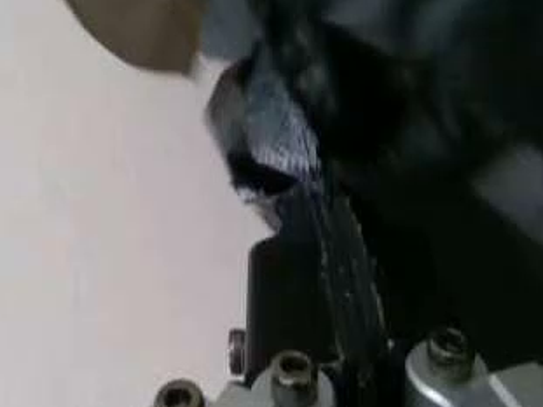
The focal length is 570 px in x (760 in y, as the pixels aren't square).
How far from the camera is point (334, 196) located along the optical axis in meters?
0.140

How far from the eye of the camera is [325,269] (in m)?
0.127

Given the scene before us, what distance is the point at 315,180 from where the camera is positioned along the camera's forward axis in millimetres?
146

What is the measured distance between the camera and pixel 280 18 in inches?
5.95

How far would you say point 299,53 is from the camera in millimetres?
151
